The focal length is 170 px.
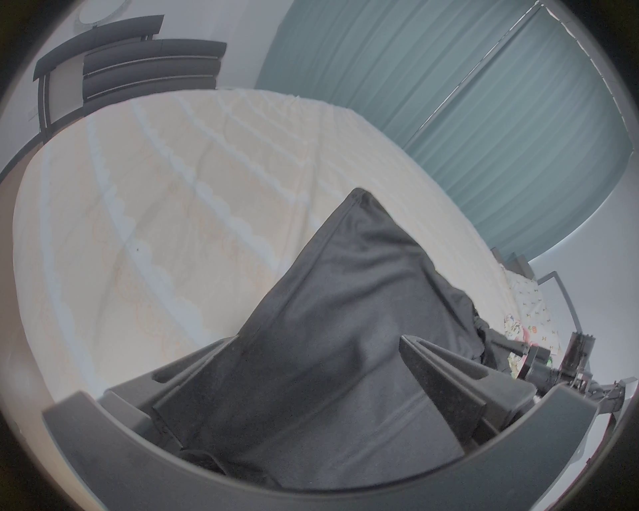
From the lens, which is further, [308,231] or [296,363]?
[308,231]

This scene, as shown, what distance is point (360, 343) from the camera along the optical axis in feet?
0.43

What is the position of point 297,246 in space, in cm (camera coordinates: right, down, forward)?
(-1.9, -0.8, 15.8)

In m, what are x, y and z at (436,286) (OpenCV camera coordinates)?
(0.181, 0.048, 0.230)

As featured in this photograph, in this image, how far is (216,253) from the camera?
0.12 meters

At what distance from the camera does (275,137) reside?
0.26 metres

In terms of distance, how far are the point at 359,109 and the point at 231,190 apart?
1596 millimetres

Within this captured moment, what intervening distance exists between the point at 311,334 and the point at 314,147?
30.5cm

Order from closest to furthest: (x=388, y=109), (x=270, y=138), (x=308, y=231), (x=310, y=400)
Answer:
(x=310, y=400) < (x=308, y=231) < (x=270, y=138) < (x=388, y=109)

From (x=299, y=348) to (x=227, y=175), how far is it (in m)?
0.18

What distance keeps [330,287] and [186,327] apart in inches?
4.38

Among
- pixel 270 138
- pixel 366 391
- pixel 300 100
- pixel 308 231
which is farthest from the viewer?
pixel 300 100

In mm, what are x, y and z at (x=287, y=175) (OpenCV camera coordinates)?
(-41, -104, 211)

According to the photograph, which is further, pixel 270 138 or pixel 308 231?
pixel 270 138

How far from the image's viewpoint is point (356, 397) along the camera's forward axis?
0.10 metres

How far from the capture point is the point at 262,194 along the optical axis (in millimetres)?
172

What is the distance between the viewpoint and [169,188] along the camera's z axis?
0.398 ft

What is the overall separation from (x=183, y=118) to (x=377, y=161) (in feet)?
1.56

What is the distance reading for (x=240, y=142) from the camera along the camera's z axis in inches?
8.06

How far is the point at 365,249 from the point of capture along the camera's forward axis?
19.3 cm

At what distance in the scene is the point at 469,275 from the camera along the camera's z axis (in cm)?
37.7

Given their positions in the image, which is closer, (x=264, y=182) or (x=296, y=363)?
(x=296, y=363)
